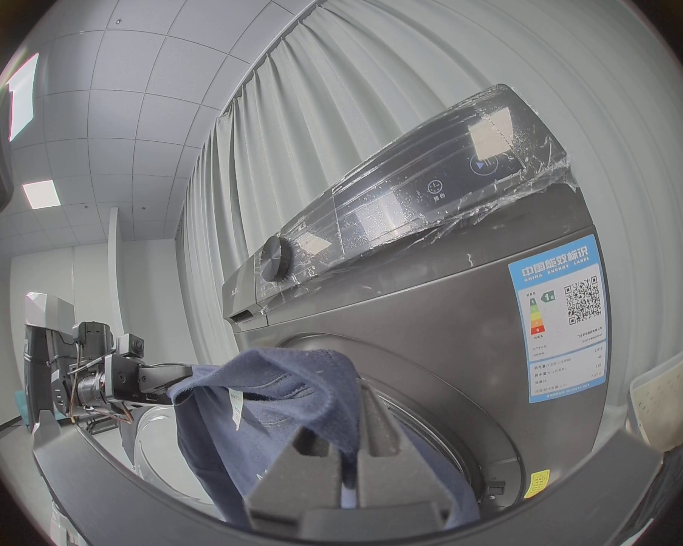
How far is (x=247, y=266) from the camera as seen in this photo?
0.33 meters

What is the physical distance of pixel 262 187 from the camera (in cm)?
111.3

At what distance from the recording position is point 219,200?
4.529ft

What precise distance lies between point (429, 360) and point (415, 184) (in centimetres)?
14.3

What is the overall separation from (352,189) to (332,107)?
3.229ft

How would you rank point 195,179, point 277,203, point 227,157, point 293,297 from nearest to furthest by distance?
1. point 293,297
2. point 277,203
3. point 227,157
4. point 195,179

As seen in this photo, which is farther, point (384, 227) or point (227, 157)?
point (227, 157)

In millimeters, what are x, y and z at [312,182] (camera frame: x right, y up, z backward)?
(-139, 433, -881)

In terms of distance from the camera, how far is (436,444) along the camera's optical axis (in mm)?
148

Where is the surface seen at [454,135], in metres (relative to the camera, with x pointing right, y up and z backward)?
(0.083, 0.101, -0.113)

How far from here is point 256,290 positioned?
0.30 meters

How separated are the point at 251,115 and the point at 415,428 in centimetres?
188.5

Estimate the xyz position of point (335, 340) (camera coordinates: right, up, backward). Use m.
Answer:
(-0.007, -0.077, -0.217)

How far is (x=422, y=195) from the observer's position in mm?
131

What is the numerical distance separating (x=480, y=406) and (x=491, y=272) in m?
0.11

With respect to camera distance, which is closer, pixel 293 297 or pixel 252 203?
pixel 293 297

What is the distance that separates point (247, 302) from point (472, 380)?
334 millimetres

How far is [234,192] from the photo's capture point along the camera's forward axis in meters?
1.36

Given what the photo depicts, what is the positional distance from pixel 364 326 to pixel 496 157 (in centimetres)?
17.4

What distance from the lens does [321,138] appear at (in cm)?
81.1

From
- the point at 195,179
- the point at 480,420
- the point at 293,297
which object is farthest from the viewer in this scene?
the point at 195,179

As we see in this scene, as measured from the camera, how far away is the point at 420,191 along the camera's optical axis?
13.1cm

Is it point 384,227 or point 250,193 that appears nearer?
point 384,227
